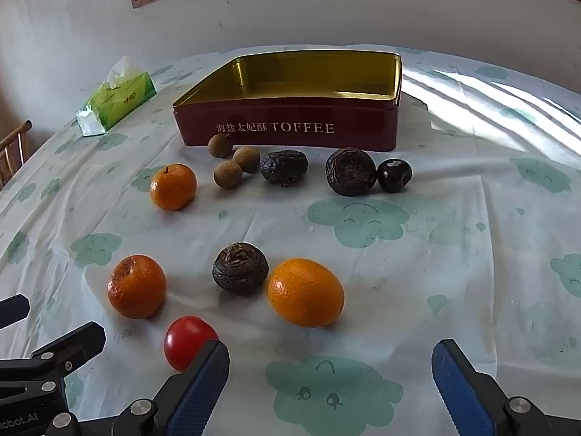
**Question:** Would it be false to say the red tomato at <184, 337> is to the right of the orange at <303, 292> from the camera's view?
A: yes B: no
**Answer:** A

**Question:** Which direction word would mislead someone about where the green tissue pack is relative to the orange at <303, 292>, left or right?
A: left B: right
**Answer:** B

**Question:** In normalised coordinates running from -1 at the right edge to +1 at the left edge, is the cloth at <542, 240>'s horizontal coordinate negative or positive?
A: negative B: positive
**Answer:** A

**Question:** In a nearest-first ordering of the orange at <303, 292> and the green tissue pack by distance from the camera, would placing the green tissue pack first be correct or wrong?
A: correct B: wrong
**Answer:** B

